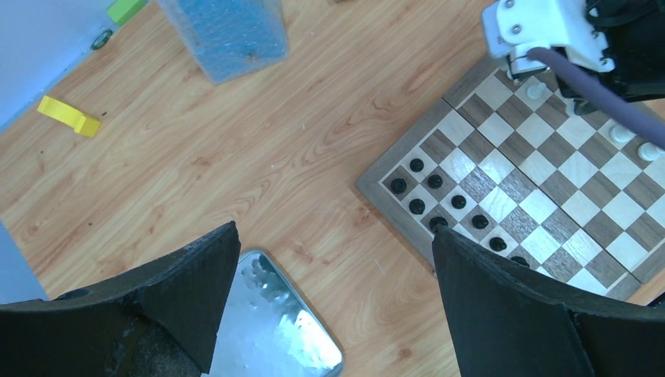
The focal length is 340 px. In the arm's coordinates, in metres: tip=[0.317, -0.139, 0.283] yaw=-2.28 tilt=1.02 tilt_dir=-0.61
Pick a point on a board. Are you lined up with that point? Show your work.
Board: pixel (376, 184)
Going straight down, the gripper lands at: (372, 233)
Gap right in the image ~ 0.008 m
Gap up in the image ~ 0.057 m
Image right, in the arm's axes = (cos(yaw), sin(yaw)) = (cos(-2.28), sin(-2.28)) = (-0.651, -0.759)
Image up, in the arm's axes = (-sin(yaw), cos(yaw)) = (0.759, -0.651)
Move = gap right * image right + gap up * image up = 0.008 * (-0.651, -0.759) + 0.057 * (0.759, -0.651) = (0.038, -0.043) m
New position = tip + move = (0.317, -0.139) + (0.038, -0.043) = (0.355, -0.182) m
Length of the move = sqrt(0.038**2 + (-0.043)**2) = 0.057 m
Lined up (within 0.02 m)? 0.057 >= 0.02, so no
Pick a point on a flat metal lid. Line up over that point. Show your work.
Flat metal lid: pixel (289, 320)
Going straight down, the gripper lands at: (372, 233)
Gap right in the image ~ -0.100 m
Gap up in the image ~ -0.107 m
Image right, in the arm's axes = (cos(yaw), sin(yaw)) = (cos(-2.28), sin(-2.28)) = (-0.651, -0.759)
Image up, in the arm's axes = (-sin(yaw), cos(yaw)) = (0.759, -0.651)
Move = gap right * image right + gap up * image up = -0.100 * (-0.651, -0.759) + (-0.107) * (0.759, -0.651) = (-0.016, 0.146) m
New position = tip + move = (0.317, -0.139) + (-0.016, 0.146) = (0.301, 0.007) m
Length of the move = sqrt((-0.016)**2 + 0.146**2) = 0.147 m
Lined up before the move (within 0.02 m)? 0.147 >= 0.02, so no
